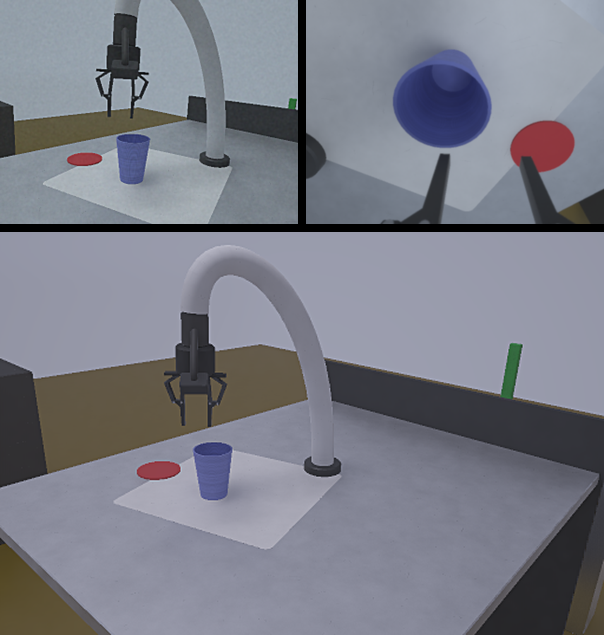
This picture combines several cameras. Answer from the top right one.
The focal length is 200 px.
Estimate the left/right move needed to align the gripper with the cup at x=443, y=101. (in m)

left by 0.045 meters

teleop check: sideways distance from claw to the coaster at x=543, y=144? (in m)

right by 0.100 meters

Give the depth of the cup at x=443, y=101 relative to the camera. (in m)

0.244 meters

What distance along the pointing axis separates the jaws from the coaster at x=543, y=144? (in m)

0.152 meters

